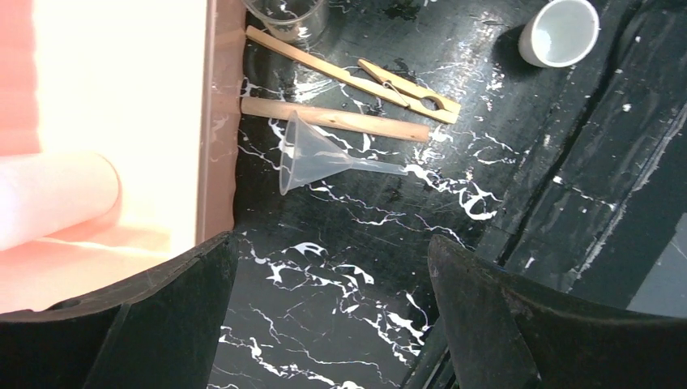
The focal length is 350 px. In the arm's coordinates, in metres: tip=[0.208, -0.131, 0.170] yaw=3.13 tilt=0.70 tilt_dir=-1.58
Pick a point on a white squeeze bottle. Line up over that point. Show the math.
White squeeze bottle: pixel (48, 198)
Where the gripper would land: (334, 186)
Offset right in the picture ≈ -0.195 m
Offset up in the picture ≈ 0.001 m
Picture right, in the arm's axes = (cos(yaw), sin(yaw)) = (cos(3.13), sin(3.13)) = (-1.000, 0.012)
Picture up, in the arm's axes = (-sin(yaw), cos(yaw)) = (-0.012, -1.000)
Move = offset right * picture right + offset up * picture up = -0.195 * (-1.000, 0.012) + 0.001 * (-0.012, -1.000) = (0.195, -0.003) m
Target = tip + move = (0.208, -0.131) + (0.195, -0.003) = (0.403, -0.134) m
Length of the move = sqrt(0.195^2 + (-0.003)^2) = 0.195 m
Lined up to begin with (within 0.02 m)? 0.195 >= 0.02, so no
